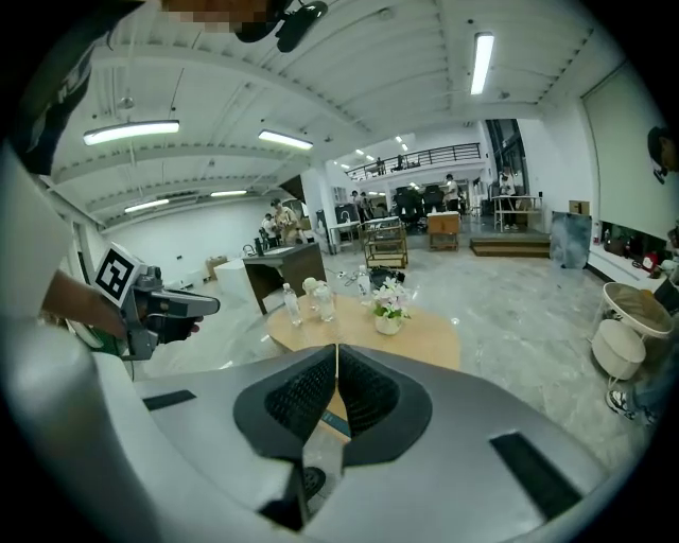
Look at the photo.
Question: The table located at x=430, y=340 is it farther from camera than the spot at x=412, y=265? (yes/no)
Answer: no

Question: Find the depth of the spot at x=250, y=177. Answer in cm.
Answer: 418.4 cm.

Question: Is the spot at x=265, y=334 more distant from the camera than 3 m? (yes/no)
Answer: no

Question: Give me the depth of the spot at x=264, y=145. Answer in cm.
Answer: Depth: 276.2 cm.

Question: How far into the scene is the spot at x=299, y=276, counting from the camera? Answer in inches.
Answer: That's 54.2 in.

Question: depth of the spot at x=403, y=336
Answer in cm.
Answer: Close to 58.3 cm.

